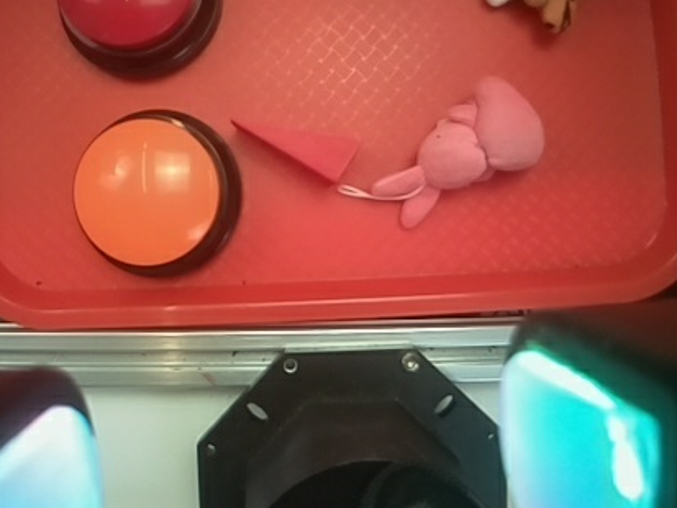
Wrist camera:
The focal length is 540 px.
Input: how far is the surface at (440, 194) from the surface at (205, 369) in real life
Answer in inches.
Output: About 6.5 inches, straight-line.
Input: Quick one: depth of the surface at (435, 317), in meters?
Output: Maybe 0.307 meters.
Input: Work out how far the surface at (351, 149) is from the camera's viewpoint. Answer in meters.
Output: 0.290 meters, roughly.
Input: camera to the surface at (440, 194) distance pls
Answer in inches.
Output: 11.6 inches from the camera.
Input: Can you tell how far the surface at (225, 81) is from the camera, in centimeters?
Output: Approximately 29.0 centimeters.
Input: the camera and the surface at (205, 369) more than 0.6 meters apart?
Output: no
